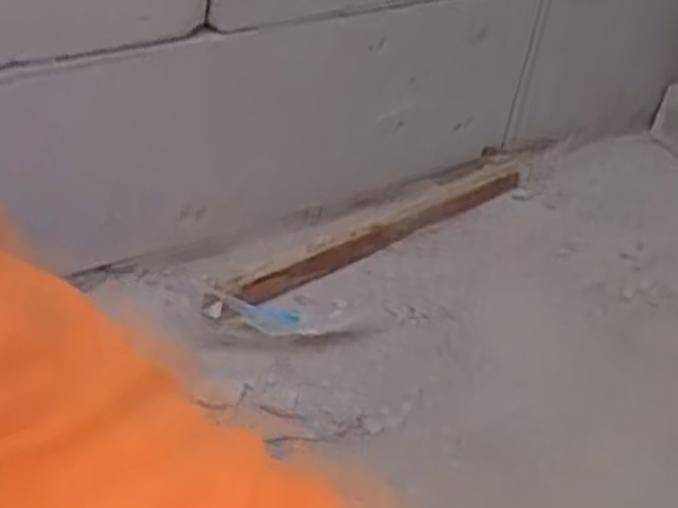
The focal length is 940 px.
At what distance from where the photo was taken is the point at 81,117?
74.4 centimetres

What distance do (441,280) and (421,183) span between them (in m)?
0.12

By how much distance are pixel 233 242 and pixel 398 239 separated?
0.552ft

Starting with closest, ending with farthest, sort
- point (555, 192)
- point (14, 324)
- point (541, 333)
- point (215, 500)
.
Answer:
point (14, 324) → point (215, 500) → point (541, 333) → point (555, 192)

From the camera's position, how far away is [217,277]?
790mm

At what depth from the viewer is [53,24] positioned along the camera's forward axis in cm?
67.3

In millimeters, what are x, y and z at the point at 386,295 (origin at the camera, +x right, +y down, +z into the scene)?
(43, 38, 864)

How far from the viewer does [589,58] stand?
105.6 cm

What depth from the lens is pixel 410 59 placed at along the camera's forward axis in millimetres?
869

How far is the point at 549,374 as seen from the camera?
30.64 inches

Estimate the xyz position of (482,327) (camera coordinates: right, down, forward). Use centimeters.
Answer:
(12.6, 6.5, 83.0)

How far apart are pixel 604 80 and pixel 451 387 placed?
49.5 centimetres

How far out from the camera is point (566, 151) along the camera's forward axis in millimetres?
1110

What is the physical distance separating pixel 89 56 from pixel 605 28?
596 millimetres

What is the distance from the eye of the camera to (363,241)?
2.906 ft

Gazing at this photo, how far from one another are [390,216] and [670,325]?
0.28m

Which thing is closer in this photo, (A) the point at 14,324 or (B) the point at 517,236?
(A) the point at 14,324

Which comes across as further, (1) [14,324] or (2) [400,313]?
(2) [400,313]

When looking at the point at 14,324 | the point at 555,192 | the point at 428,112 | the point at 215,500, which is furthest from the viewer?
the point at 555,192

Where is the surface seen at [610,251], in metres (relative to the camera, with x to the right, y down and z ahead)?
(0.273, -0.002, 0.954)

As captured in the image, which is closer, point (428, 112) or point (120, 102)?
point (120, 102)

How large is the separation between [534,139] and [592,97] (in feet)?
0.37

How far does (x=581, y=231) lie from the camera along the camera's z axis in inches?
39.02
